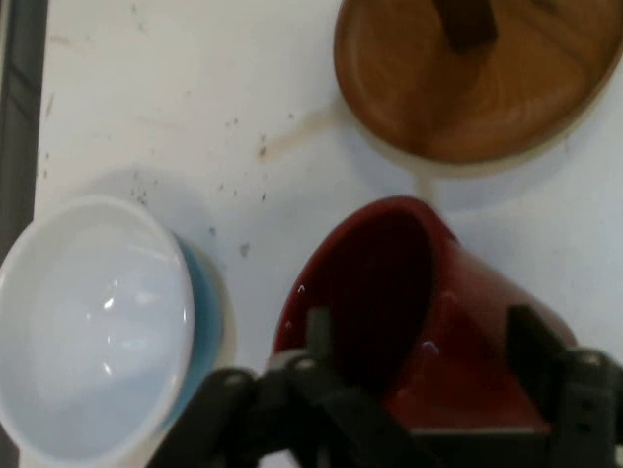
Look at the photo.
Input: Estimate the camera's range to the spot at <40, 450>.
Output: In camera coordinates, the spot at <40, 450> has a depth of 30.2cm.
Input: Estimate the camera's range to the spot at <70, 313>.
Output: In camera coordinates, the spot at <70, 313> has a depth of 35.6cm.
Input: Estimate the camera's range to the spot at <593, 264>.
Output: In camera coordinates, the spot at <593, 264> has a depth of 28.1cm.
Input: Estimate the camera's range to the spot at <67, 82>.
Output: In camera coordinates, the spot at <67, 82> has a depth of 45.7cm.
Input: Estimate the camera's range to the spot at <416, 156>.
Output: In camera coordinates, the spot at <416, 156> has a depth of 30.6cm.
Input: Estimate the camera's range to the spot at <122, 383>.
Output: In camera coordinates, the spot at <122, 383> has a depth of 35.3cm.
